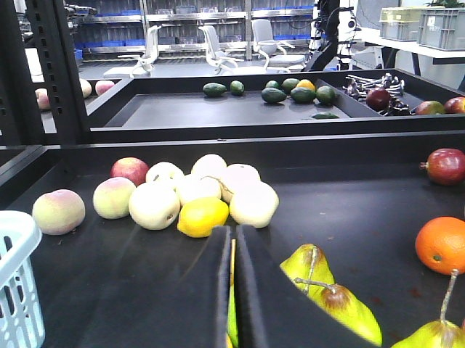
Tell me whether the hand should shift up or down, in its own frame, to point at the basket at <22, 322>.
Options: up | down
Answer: down
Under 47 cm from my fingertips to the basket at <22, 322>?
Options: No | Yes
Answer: Yes
